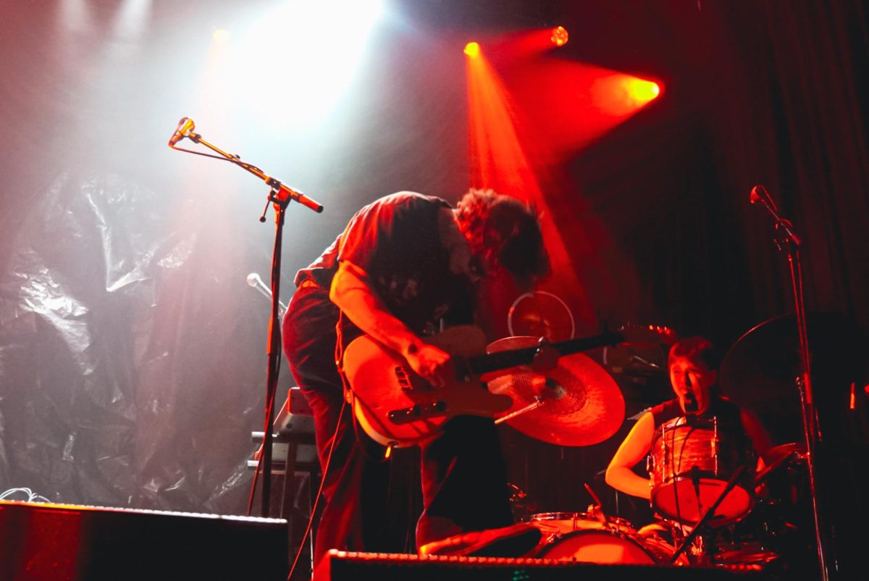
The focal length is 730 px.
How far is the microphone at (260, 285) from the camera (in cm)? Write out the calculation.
Opposite edges: (247, 275), (271, 292)
Physical size parallel to the image plane ≈ 20.5 cm
Size in pixels = sqrt((271 - 247)^2 + (292 - 275)^2) = 29 px
Distance from the camera = focal length * physical size / size in pixels = 730 * 20.5 / 29 = 516.0 cm
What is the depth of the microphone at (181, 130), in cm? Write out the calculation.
Opposite edges: (188, 117), (172, 147)
Physical size parallel to the image plane ≈ 13.4 cm
Size in pixels = sqrt((188 - 172)^2 + (147 - 117)^2) = 34 px
Distance from the camera = focal length * physical size / size in pixels = 730 * 13.4 / 34 = 287.7 cm
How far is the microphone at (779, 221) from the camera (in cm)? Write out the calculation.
Opposite edges: (752, 187), (797, 246)
Physical size parallel to the image plane ≈ 34.0 cm
Size in pixels = sqrt((797 - 752)^2 + (246 - 187)^2) = 74 px
Distance from the camera = focal length * physical size / size in pixels = 730 * 34.0 / 74 = 335.4 cm
